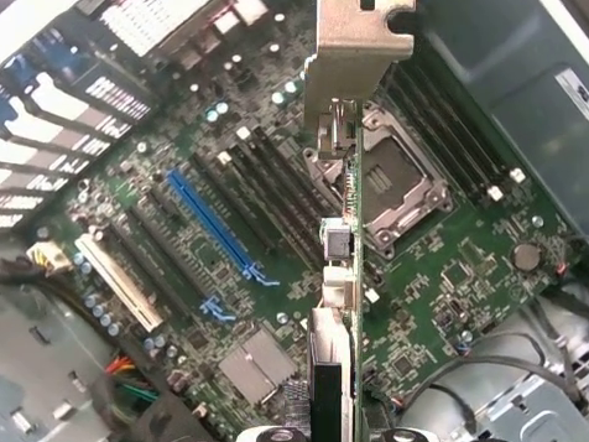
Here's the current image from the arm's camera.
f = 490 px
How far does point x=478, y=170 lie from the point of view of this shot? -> 357 millimeters
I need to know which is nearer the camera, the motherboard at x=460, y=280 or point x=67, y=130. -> Point x=67, y=130
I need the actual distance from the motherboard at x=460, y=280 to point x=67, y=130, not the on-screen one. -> 288 millimeters
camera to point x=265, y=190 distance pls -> 363 millimeters
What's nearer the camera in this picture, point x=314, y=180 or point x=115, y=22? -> Point x=115, y=22
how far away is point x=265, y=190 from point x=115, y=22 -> 144 millimeters
